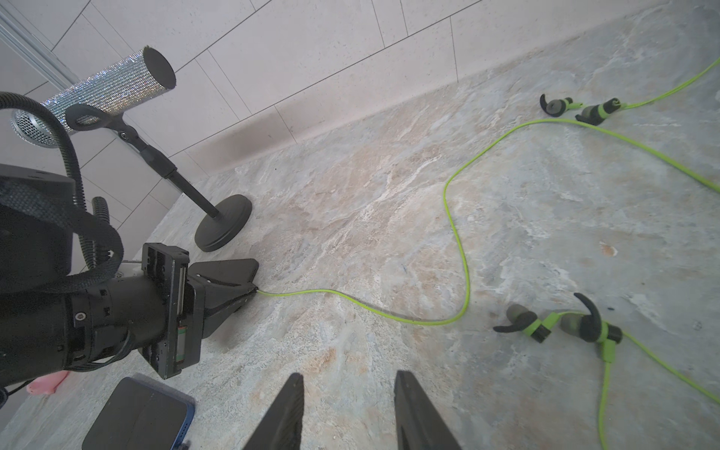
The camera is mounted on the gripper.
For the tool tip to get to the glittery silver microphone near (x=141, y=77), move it 22.1cm to the left, 11.2cm up and 24.4cm forward.
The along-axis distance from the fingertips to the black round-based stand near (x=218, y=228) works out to 32.3cm.
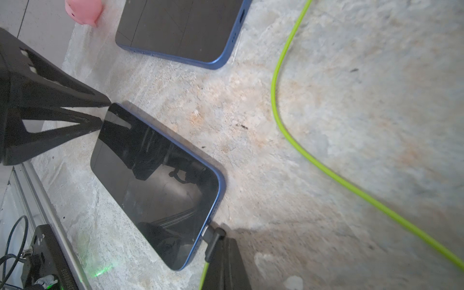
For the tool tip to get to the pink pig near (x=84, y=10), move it 18.6cm to the left, 15.0cm up and 20.5cm forward.
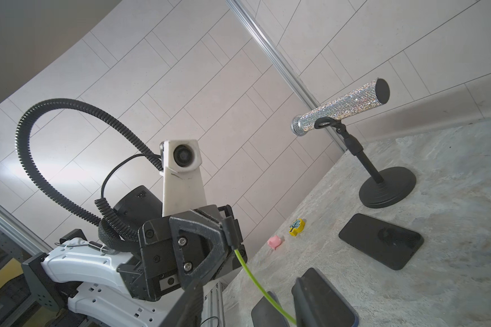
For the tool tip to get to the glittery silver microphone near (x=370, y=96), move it 19.2cm to the right, 6.3cm up and 26.3cm forward.
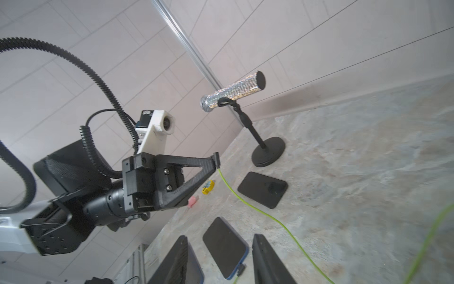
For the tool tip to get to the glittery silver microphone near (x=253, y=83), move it 6.9cm to the right, 5.5cm up and 30.9cm forward.
